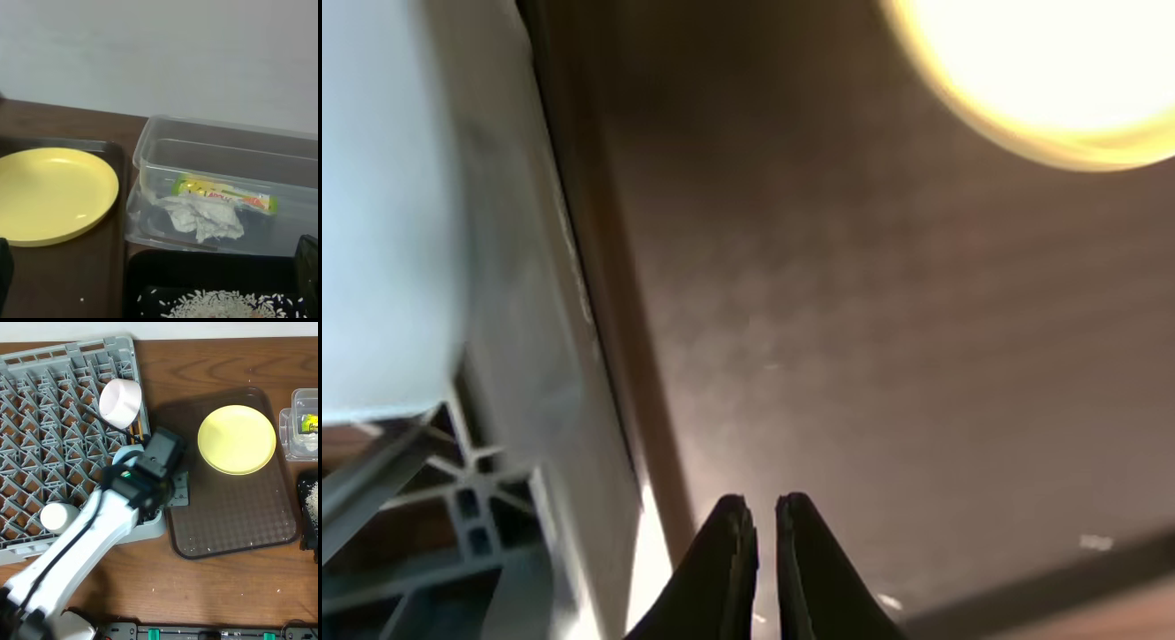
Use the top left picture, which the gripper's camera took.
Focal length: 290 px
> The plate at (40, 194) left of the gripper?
Yes.
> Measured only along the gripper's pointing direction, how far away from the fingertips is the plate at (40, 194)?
About 243mm.
